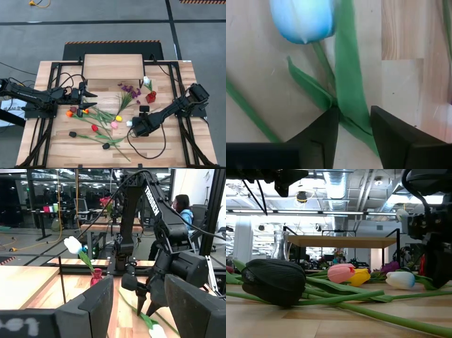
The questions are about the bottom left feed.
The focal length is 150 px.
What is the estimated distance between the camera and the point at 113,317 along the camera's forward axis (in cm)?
44.6

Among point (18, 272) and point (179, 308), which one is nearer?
point (179, 308)

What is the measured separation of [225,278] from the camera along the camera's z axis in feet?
2.115

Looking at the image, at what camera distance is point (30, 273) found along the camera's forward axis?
39.7cm

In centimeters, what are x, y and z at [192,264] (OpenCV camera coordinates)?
(16.6, 2.4, 30.2)

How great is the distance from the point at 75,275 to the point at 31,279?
0.334 m

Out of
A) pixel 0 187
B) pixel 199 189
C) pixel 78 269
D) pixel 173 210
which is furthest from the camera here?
pixel 0 187

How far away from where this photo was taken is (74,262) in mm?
832

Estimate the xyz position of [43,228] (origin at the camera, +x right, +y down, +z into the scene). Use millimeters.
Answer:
(-1954, -707, 4468)

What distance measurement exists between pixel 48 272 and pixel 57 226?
458.8 cm

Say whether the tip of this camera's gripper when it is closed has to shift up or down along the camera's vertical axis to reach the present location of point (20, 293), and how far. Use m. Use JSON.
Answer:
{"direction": "down", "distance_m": 0.060}

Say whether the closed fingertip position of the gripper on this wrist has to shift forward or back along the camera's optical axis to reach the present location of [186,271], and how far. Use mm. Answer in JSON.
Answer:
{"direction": "forward", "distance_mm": 198}

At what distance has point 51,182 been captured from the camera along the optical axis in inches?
176.18

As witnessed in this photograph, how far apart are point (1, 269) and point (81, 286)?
0.269 metres

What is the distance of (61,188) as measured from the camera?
4.485 m

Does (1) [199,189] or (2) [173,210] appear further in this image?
(1) [199,189]

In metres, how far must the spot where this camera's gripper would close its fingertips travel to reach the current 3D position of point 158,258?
0.290

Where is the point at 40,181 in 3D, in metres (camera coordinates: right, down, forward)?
(-2.040, -2.025, 4.483)

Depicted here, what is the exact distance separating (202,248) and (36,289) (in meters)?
0.624

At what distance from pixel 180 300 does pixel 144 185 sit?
43.0 centimetres

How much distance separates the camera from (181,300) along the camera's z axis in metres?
0.076

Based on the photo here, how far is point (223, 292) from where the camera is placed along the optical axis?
0.660 m

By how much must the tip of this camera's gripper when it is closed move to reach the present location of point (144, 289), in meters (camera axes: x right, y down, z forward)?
(0.065, 0.077, 0.289)

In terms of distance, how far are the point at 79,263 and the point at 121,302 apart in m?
0.382

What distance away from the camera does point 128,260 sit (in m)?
0.699

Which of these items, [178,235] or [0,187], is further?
[0,187]

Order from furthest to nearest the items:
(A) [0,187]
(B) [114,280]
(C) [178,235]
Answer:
(A) [0,187]
(B) [114,280]
(C) [178,235]
